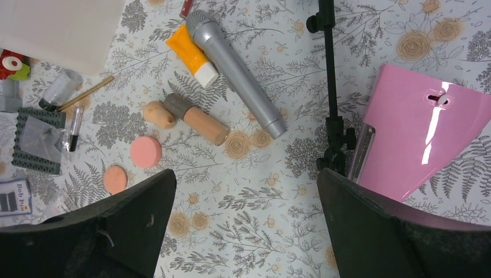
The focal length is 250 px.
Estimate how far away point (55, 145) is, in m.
0.486
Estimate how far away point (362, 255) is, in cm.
9.2
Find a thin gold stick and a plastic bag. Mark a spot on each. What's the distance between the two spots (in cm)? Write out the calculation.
Thin gold stick: at (107, 80), depth ≈ 47.5 cm
Plastic bag: at (43, 142), depth ≈ 49.6 cm
Difference in the image plane ≈ 18.4 cm
Depth difference = 49.6 - 47.5 = 2.1 cm
Distance = √(difference in the image plane² + depth difference²) = √(18.4² + 2.1²) = 18.5 cm
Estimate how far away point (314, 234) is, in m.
0.360
